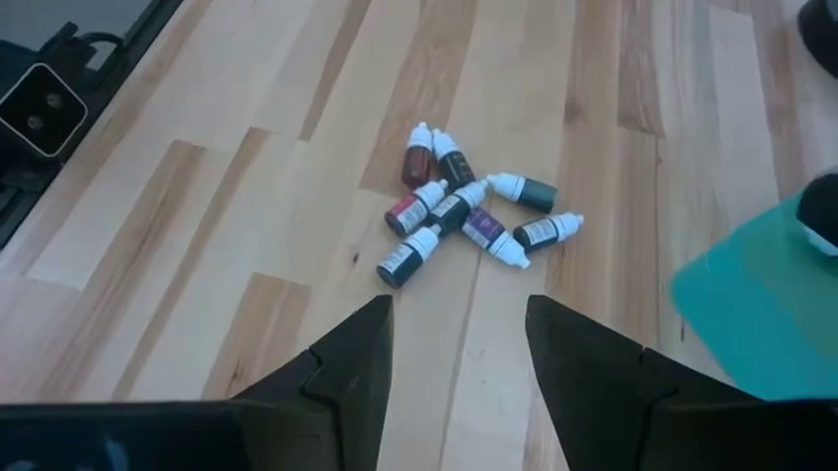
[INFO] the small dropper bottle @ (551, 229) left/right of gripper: Right.
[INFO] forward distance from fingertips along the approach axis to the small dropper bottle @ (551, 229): 16.1 cm.
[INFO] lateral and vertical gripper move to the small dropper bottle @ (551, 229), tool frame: 7.3 cm right, then 3.5 cm down.
